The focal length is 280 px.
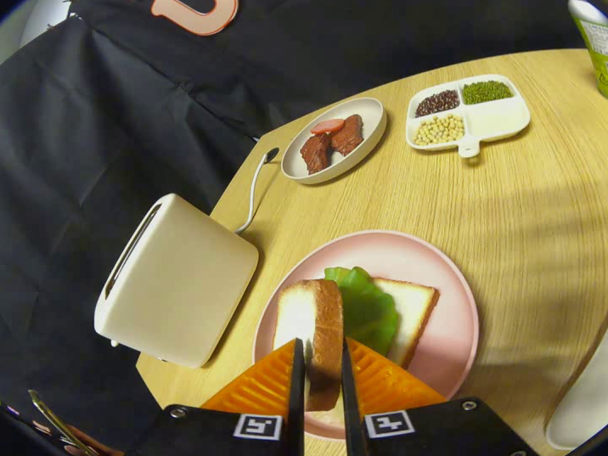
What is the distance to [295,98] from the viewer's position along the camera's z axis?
33.64 inches

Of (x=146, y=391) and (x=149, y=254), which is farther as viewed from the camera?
(x=146, y=391)

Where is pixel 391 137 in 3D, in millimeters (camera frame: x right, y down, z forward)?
(123, -149, 367)

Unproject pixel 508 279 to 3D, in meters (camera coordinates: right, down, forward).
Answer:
(0.152, 0.045, 0.165)

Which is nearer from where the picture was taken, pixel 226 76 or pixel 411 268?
pixel 411 268

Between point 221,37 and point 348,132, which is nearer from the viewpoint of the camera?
point 348,132

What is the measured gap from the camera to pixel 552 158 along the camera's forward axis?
0.178 meters

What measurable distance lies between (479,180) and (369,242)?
0.132 meters

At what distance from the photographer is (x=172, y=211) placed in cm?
29.1

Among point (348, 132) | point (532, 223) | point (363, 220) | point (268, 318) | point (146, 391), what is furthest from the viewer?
point (146, 391)

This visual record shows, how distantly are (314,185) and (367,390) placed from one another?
1.201 feet

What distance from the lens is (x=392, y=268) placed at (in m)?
0.230

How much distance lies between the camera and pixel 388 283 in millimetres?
208

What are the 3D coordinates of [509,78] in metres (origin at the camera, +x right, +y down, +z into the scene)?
(0.293, -0.252, 0.264)

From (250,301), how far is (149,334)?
14.4 cm

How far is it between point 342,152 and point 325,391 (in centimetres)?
35.2

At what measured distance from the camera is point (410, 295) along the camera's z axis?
19.0 centimetres

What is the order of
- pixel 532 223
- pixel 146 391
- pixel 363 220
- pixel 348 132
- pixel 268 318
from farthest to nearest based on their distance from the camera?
pixel 146 391 > pixel 348 132 > pixel 363 220 > pixel 268 318 > pixel 532 223

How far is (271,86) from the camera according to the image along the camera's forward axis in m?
0.834

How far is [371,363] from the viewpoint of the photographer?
0.110 metres

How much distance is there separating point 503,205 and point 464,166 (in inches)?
2.93

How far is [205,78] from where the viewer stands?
34.14 inches

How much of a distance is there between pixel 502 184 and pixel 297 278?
0.760ft
